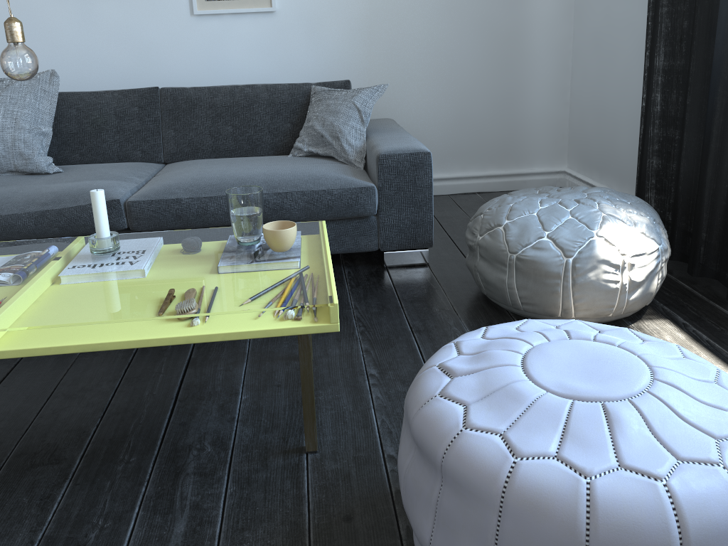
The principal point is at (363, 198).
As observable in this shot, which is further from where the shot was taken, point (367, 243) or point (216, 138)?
point (216, 138)

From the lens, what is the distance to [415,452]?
1045 millimetres

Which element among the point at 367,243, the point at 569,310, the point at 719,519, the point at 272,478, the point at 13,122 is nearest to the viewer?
the point at 719,519

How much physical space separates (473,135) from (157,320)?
103 inches

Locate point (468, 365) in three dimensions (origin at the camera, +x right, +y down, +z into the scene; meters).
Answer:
(0.18, 0.29, 1.09)

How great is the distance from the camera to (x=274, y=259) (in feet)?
36.2

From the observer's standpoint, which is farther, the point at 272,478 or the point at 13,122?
the point at 13,122

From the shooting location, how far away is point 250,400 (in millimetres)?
1663

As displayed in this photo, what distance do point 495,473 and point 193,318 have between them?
2.41ft

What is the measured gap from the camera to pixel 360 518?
1243mm

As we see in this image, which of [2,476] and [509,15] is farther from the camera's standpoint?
[509,15]

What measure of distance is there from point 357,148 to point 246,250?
8.53 meters

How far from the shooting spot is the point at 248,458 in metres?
1.43

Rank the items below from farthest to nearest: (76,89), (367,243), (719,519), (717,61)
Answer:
(76,89) → (367,243) → (717,61) → (719,519)

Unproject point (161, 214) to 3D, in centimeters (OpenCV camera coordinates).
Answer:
(-77, 6, 236)

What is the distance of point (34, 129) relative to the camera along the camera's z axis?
275cm

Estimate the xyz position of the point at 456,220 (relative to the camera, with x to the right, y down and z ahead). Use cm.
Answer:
(47, 11, 319)

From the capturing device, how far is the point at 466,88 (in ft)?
11.7

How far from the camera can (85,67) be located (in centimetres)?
333

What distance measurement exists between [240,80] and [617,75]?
6.42 feet

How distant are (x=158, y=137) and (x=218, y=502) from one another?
6.91 ft

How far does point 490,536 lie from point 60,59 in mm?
3257

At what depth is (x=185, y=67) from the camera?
3.39m
